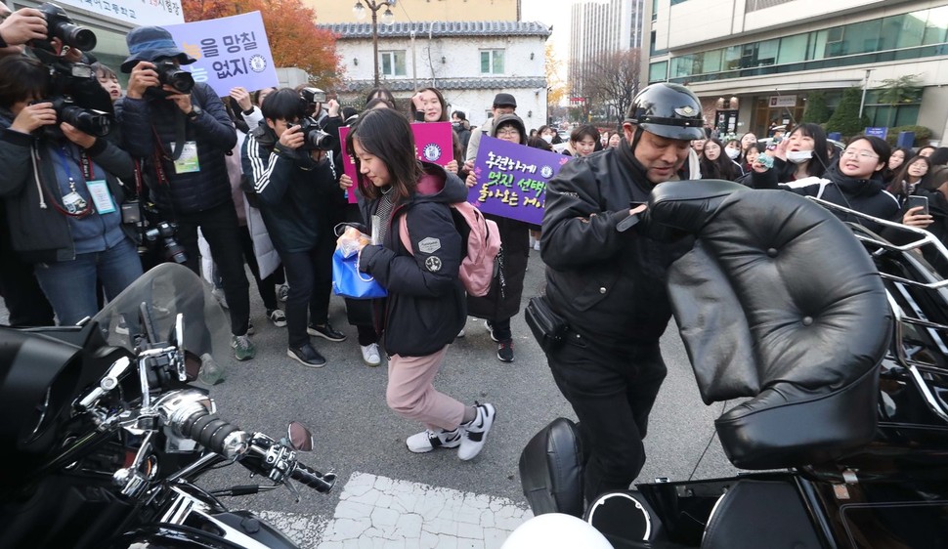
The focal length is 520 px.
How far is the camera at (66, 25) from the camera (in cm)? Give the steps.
Endpoints: (38, 7), (93, 48)
Real size ≈ 35.9 cm
Size in pixels = √((93 − 38)² + (48 − 7)²) = 69 px
Depth = focal length × real size ÷ size in pixels = 520 × 35.9 ÷ 69 = 270.6 cm
